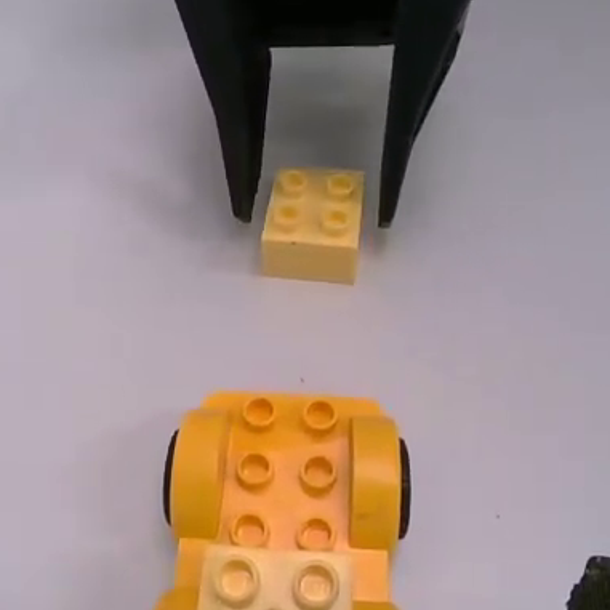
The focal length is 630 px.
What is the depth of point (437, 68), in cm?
18.5
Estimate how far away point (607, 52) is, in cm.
28.2
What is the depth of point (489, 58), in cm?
28.3
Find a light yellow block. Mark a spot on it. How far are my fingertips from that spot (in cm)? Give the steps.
Where the fingertips would meet: at (268, 591), depth ≈ 9.5 cm
Light yellow block: at (313, 221), depth ≈ 21.0 cm
Forward = object depth − fingertip depth = 21.0 − 9.5 = 11.5 cm
Right of the fingertips ≈ 1.6 cm
Down from the fingertips ≈ -8.3 cm
Distance = √(forward² + right² + down²) = √(11.5² + 1.6² + (-8.3)²) = 14.3 cm
